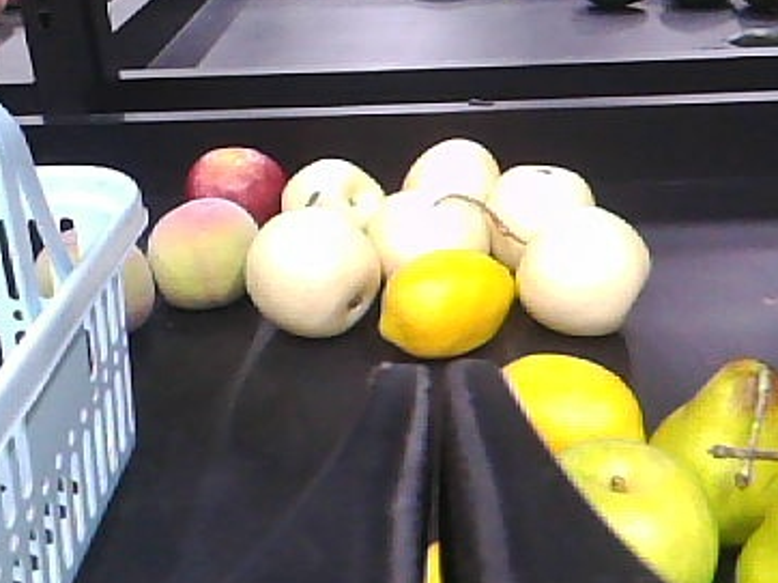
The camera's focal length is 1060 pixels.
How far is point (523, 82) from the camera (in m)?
0.97
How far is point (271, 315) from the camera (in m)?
0.67
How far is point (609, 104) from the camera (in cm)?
87.2
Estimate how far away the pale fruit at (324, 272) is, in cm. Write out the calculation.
True size ≈ 8.5 cm
Edges: (246, 272), (381, 272)
Size in pixels = 381 - 246 = 135 px
Depth = focal length * true size / size in pixels = 1060 * 8.5 / 135 = 66.7 cm
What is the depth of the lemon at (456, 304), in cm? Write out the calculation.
True size ≈ 7.9 cm
Edges: (381, 304), (510, 304)
Size in pixels = 510 - 381 = 129 px
Depth = focal length * true size / size in pixels = 1060 * 7.9 / 129 = 64.9 cm
